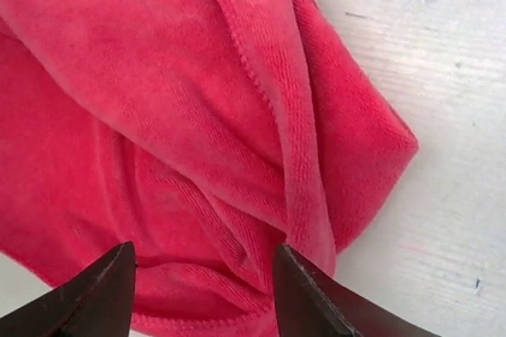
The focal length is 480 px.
> Sideways distance, fingertips to the towel @ (113, 72)? Report lengths in mm. Digits only. Use signs: + is right.
-43
> In gripper-forward terms, how far away is the towel @ (113, 72) from the tips? Report lengths in mm. Digits only.
109
